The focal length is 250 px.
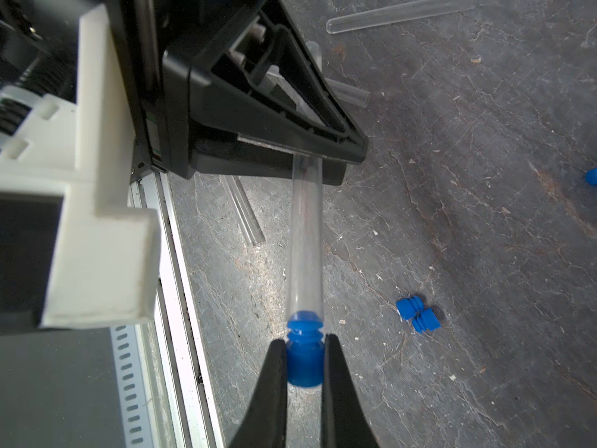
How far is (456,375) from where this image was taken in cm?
22.2

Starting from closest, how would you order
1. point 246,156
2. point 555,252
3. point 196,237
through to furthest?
1. point 246,156
2. point 555,252
3. point 196,237

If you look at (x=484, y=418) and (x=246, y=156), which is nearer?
(x=246, y=156)

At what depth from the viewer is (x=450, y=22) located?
0.258 m

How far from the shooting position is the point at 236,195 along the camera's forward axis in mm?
300

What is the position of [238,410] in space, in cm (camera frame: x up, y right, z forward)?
(-18.4, -6.4, 27.0)

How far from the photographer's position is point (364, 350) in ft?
0.799

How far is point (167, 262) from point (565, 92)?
445 millimetres

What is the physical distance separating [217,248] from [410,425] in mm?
251

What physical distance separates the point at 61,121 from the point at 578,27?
0.388 meters

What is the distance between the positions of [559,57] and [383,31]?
0.164 m

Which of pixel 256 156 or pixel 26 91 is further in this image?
pixel 256 156

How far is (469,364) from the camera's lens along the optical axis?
22.0cm

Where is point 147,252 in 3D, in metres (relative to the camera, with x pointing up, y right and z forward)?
(-0.007, -0.042, 0.069)

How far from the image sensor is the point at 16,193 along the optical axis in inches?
2.29

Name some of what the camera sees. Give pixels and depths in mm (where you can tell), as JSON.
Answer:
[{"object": "blue stopper", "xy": [305, 363], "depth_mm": 88}, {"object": "desk", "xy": [526, 310], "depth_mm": 214}, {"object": "clear test tube", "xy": [306, 240]}]

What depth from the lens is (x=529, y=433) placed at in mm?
205

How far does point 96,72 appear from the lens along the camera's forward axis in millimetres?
69
